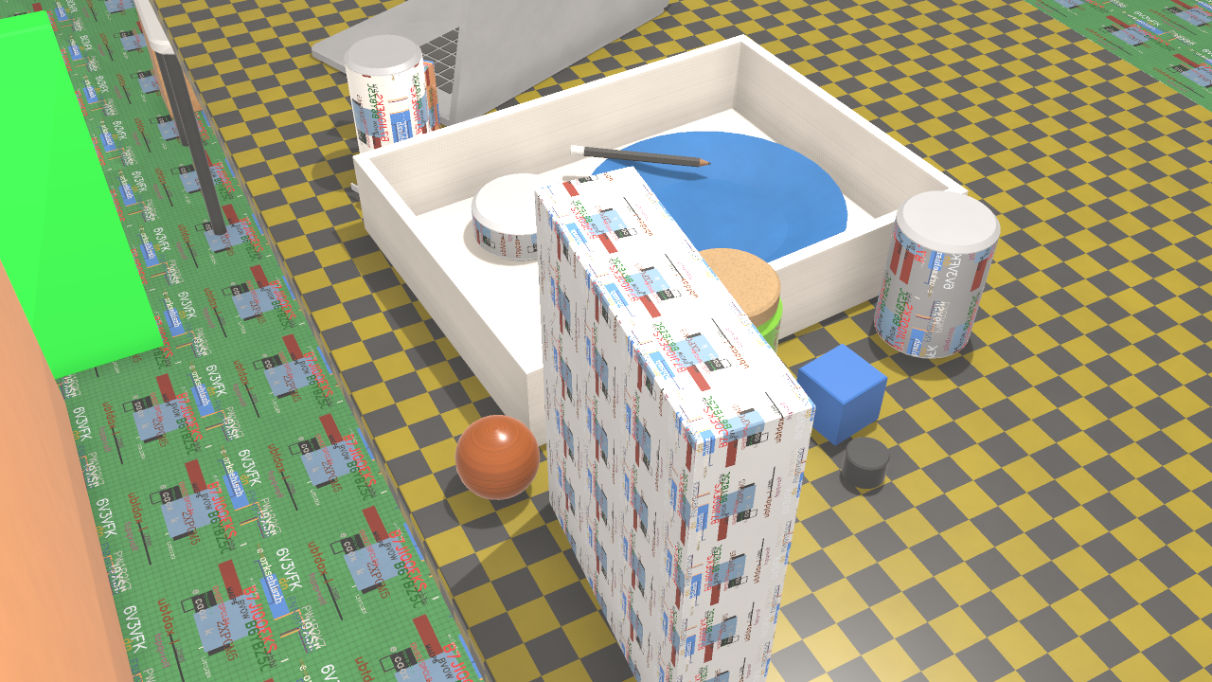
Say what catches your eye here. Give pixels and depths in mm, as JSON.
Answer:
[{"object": "can", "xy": [508, 216], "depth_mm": 954}, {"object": "cylinder", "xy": [865, 462], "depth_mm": 779}]

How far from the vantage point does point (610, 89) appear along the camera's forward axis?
41.13 inches

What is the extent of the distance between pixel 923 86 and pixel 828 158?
0.21 m

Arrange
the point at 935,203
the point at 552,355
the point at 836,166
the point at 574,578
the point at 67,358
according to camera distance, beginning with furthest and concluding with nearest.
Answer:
1. the point at 67,358
2. the point at 836,166
3. the point at 935,203
4. the point at 574,578
5. the point at 552,355

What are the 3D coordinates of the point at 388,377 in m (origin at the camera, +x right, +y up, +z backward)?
(-0.164, -0.027, -0.869)

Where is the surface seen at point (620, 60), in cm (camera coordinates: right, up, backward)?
(1.5, 29.6, -121.9)

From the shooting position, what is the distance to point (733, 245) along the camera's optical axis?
0.98m

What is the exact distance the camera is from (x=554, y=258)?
23.82 inches

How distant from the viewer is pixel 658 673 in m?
0.63

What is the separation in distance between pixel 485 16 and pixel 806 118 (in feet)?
1.00

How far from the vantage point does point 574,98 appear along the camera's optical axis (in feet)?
3.38

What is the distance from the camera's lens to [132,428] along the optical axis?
2.08 metres

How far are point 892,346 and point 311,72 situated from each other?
2.207 ft

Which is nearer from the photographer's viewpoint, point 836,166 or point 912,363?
point 912,363

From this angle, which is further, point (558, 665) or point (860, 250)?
point (860, 250)

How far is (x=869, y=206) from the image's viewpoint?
101.8 centimetres

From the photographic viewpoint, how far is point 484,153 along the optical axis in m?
1.01

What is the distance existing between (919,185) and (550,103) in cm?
32.5
